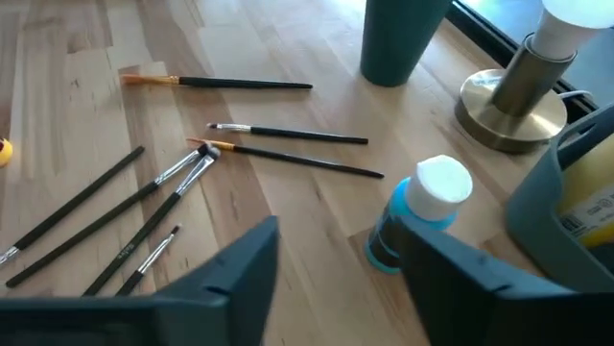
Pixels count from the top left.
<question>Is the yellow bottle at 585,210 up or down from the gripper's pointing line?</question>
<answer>down</answer>
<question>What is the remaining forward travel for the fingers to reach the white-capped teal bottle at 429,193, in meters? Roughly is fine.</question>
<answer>approx. 0.03 m</answer>
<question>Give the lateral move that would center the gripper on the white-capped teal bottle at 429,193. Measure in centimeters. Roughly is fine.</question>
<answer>right 4 cm</answer>
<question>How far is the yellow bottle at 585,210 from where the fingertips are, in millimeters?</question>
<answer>approx. 175 mm</answer>
